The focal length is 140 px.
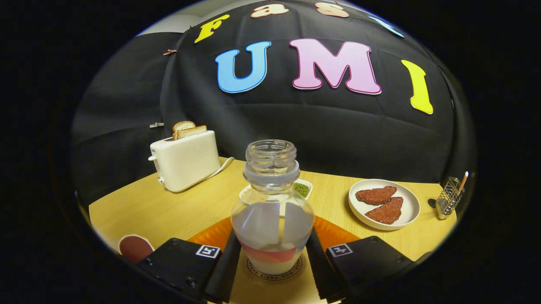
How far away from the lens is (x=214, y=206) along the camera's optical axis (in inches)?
11.06

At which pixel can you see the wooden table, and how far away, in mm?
(168, 212), 236 mm

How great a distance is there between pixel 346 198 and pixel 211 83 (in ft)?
2.674

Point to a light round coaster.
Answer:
(253, 272)

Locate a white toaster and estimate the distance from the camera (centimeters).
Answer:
(186,163), 34.5 centimeters

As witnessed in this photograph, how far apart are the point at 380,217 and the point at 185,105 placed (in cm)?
106.6

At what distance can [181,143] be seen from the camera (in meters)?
0.327

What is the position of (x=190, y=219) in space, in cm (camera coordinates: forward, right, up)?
(22.5, -16.8, -15.9)

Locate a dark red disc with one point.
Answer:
(134, 248)

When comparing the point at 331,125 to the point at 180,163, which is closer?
the point at 180,163

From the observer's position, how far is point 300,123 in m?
0.513

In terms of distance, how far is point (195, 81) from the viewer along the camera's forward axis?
0.661 m

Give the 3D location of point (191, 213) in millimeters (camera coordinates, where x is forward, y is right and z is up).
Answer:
(246, -176, -154)

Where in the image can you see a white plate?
(409, 212)

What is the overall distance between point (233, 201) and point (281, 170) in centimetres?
27.2

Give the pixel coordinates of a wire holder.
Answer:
(449, 196)

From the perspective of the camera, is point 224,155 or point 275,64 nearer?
point 275,64

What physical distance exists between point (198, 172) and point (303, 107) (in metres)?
0.443

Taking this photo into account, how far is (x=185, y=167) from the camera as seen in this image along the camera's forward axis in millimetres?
343

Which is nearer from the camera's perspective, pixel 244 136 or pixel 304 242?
pixel 304 242

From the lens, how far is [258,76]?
52.1 centimetres

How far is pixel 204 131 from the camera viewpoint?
0.419m

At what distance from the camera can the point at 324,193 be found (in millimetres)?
313
